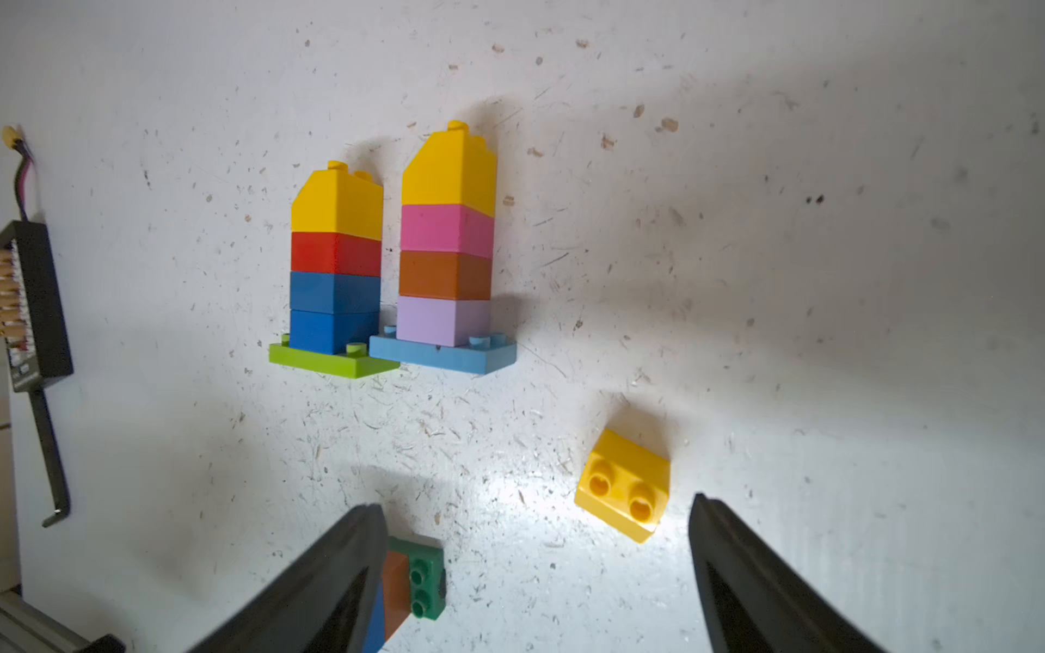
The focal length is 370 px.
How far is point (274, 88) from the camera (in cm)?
23.8
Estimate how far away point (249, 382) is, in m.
0.255
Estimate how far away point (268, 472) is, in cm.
25.1
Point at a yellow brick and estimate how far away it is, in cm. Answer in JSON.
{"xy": [626, 479], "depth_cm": 14.3}
